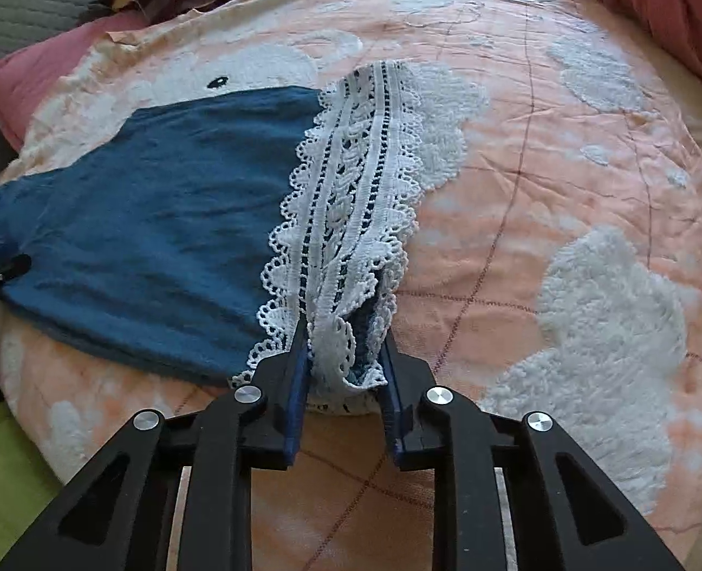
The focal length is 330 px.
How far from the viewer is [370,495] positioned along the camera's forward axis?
0.093 m

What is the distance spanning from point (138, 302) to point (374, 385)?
0.127 m

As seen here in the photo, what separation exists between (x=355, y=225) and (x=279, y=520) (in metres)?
0.114

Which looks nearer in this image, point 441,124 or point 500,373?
point 500,373

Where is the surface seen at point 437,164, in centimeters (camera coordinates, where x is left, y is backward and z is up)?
(-4.7, -16.5, 6.4)

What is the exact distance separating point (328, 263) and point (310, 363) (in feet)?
0.141

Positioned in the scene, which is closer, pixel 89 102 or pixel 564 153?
pixel 564 153

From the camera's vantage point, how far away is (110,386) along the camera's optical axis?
0.131 m

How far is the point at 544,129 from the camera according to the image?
0.163 metres

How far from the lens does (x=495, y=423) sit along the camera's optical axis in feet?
0.239

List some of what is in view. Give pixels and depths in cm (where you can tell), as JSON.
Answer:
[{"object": "white lace hem", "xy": [356, 179]}, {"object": "pants", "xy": [150, 232], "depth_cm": 16.8}]

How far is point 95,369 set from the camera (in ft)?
0.448

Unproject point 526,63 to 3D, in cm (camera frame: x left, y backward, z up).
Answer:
(-15.3, -20.7, 18.3)

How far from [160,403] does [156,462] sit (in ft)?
0.260

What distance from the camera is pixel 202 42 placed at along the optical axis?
41.4 centimetres

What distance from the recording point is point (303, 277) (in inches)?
5.13

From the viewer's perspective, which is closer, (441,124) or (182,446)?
(182,446)

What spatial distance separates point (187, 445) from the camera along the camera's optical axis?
0.209 feet
